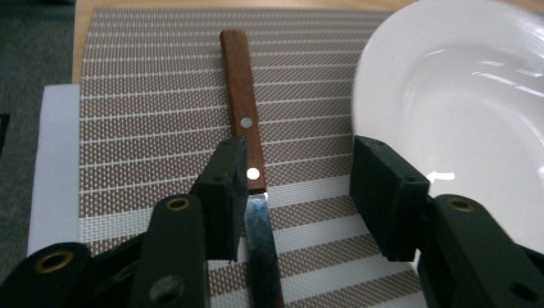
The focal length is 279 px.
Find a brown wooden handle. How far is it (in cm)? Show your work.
Pixel: (244, 109)
Opposite edges: (230, 112), (256, 109)
Size in the image = sqrt((256 - 230)^2 + (112 - 109)^2) = 26 px
Actual size: about 1.4 cm
Depth = focal length * actual size / size in the image = 279 * 1.4 / 26 = 15.0 cm
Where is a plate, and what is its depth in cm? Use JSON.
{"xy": [449, 96], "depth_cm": 18.8}
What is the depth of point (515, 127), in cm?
19.3
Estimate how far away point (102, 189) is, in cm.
13.6
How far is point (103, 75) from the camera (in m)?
0.158
